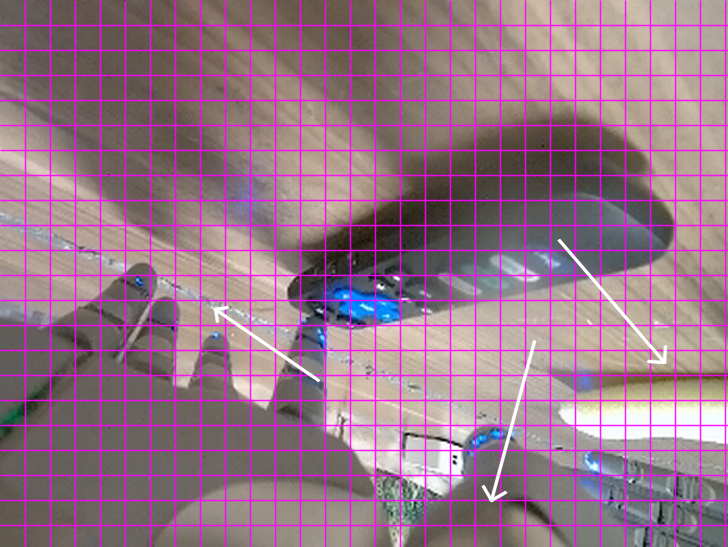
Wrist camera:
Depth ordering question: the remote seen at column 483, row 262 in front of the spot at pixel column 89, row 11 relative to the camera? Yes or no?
No.
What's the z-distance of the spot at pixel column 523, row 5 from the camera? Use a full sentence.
The picture puts the spot at pixel column 523, row 5 at a depth of 0.092 meters.
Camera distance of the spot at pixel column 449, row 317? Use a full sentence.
The estimated depth of the spot at pixel column 449, row 317 from the camera is 0.249 meters.
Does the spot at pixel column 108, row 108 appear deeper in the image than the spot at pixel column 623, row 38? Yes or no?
Yes.
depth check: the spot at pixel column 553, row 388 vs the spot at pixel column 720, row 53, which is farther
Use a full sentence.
Comparing the spot at pixel column 720, row 53 and the spot at pixel column 553, row 388, the more distant object is the spot at pixel column 553, row 388.
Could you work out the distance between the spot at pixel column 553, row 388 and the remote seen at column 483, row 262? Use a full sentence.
A string stretched from the spot at pixel column 553, row 388 to the remote seen at column 483, row 262 would measure 0.245 meters.
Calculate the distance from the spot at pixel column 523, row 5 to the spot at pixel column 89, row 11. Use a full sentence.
The actual distance between the spot at pixel column 523, row 5 and the spot at pixel column 89, row 11 is close to 0.090 meters.
